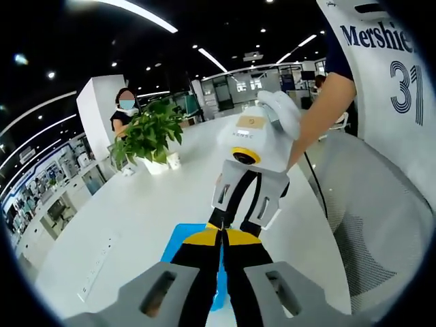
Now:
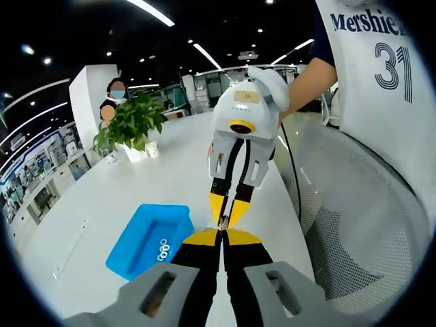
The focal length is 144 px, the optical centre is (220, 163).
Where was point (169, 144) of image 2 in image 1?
[189, 154]
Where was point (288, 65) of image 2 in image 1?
[293, 62]
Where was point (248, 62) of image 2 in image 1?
[253, 63]
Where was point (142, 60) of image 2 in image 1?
[148, 68]
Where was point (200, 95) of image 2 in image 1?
[209, 99]
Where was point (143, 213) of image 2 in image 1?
[180, 232]
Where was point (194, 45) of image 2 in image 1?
[199, 50]
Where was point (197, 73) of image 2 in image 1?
[203, 78]
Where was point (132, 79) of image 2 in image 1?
[139, 88]
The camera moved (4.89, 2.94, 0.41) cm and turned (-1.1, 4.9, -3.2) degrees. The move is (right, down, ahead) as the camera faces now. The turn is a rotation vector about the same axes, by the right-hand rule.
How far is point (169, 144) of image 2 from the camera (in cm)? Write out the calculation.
In image 1: (189, 154)
Lens distortion: small
With the camera's turn undone = (189, 154) rotated by (1.1, -4.9, 3.2) degrees = (176, 149)
Parallax in x = 176 - 169 = 7 px, too small to triangulate
Estimated depth ≈ 80.2 cm
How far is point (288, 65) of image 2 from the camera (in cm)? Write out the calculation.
In image 1: (293, 62)
Lens distortion: too large to triangulate
Estimated depth ≈ 432.1 cm
